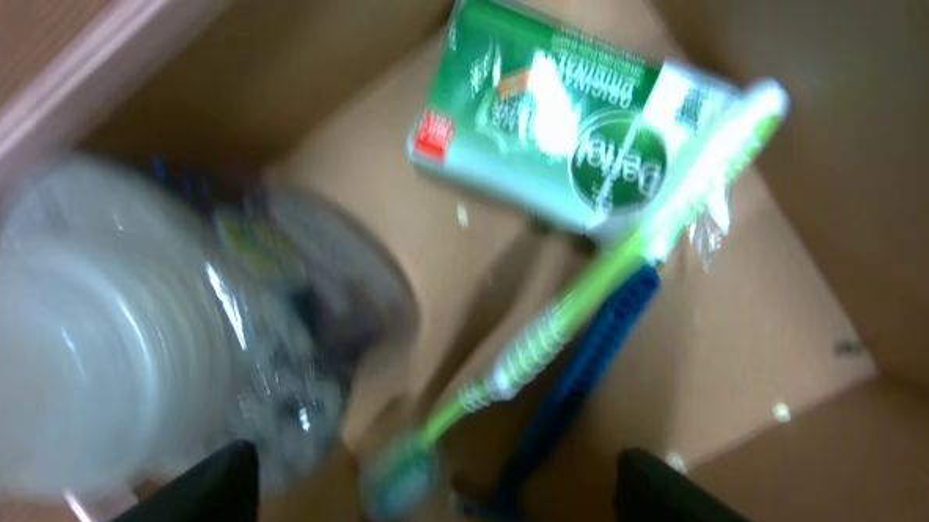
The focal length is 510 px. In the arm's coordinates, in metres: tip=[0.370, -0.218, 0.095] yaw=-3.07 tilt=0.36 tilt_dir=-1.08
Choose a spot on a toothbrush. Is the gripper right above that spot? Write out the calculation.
Toothbrush: pixel (401, 474)
Spot straight below the gripper: (478, 339)
Error right in the picture ≈ -0.030 m
Error up in the picture ≈ -0.055 m
Picture right, in the arm's axes = (cos(yaw), sin(yaw)) = (cos(-3.07), sin(-3.07)) = (-0.997, -0.072)
Picture up, in the arm's axes = (-sin(yaw), cos(yaw)) = (0.072, -0.997)
Move = error right * picture right + error up * picture up = -0.030 * (-0.997, -0.072) + (-0.055) * (0.072, -0.997) = (0.026, 0.057) m
Target = tip + move = (0.370, -0.218) + (0.026, 0.057) = (0.396, -0.161) m
Distance to move = sqrt(0.026^2 + 0.057^2) = 0.063 m
Lined up (within 0.02 m)? 0.063 >= 0.02, so no
